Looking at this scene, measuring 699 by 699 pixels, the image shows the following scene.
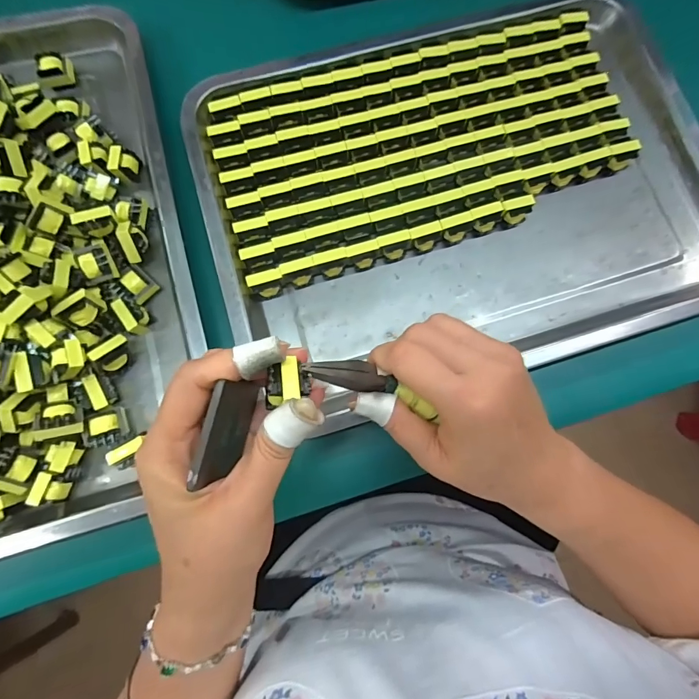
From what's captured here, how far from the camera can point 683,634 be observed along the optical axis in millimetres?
251

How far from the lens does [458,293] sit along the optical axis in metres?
0.307

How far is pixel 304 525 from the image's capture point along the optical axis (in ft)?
1.468

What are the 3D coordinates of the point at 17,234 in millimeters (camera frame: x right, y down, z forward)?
(-220, -78, 279)

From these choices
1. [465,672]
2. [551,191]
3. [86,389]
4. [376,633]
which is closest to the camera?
[465,672]

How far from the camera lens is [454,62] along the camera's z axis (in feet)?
1.020

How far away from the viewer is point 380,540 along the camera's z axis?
37.6 cm

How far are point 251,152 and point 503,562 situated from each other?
16.21 inches

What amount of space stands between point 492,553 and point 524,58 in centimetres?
42.9

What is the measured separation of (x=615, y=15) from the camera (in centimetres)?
31.9

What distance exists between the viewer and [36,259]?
10.84 inches

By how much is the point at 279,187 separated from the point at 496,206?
0.162 m

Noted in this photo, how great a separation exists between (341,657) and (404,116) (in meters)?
0.363

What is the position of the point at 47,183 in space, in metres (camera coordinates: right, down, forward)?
(-0.207, -0.115, 0.285)

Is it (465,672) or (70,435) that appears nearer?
(465,672)

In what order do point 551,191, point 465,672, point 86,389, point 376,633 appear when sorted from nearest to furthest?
point 465,672 < point 376,633 < point 86,389 < point 551,191

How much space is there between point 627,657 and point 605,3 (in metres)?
0.475

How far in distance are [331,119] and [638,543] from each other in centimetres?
36.4

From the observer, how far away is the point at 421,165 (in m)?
0.303

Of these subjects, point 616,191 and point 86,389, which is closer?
point 86,389

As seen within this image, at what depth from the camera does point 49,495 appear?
272 millimetres

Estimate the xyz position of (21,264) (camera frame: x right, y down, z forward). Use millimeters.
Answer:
(-209, -56, 270)

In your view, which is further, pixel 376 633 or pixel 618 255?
pixel 618 255
